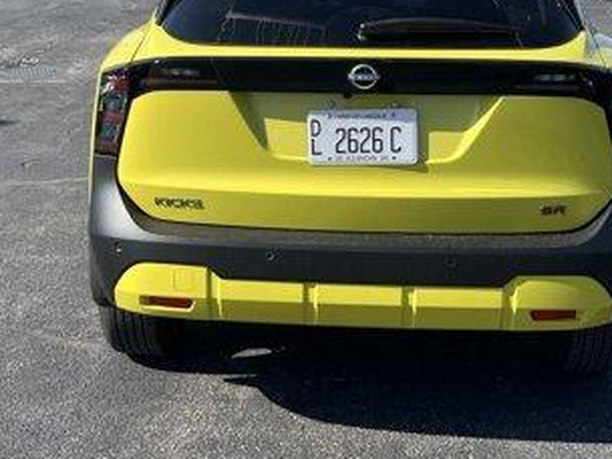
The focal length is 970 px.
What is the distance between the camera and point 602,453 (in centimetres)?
337

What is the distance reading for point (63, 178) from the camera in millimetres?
6464

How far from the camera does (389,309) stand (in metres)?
3.13

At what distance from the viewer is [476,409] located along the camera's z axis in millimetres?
3647

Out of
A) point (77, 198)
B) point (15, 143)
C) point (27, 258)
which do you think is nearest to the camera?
point (27, 258)

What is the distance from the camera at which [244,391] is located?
12.4ft

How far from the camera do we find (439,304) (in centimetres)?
311

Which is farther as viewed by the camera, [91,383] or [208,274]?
[91,383]

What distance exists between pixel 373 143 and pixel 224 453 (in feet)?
3.84

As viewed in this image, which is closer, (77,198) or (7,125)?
(77,198)

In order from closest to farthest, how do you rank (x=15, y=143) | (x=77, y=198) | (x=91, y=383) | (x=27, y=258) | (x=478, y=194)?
(x=478, y=194) < (x=91, y=383) < (x=27, y=258) < (x=77, y=198) < (x=15, y=143)

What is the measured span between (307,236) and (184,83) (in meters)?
0.64

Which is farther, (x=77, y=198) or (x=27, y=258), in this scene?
(x=77, y=198)

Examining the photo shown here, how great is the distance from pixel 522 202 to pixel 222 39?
112 cm

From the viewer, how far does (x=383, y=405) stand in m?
3.67

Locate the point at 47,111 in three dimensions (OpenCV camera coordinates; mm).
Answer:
(-2256, -1030, 8423)

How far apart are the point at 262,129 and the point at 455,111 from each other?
0.62 meters

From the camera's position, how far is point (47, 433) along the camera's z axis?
3.44 metres

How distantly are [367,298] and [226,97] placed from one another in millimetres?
787

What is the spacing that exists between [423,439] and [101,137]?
1.52 m

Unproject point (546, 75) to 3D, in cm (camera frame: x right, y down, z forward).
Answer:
(77, -49, 305)

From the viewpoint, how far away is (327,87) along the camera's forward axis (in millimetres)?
3029

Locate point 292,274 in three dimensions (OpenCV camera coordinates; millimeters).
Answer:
(-42, 143, 3133)
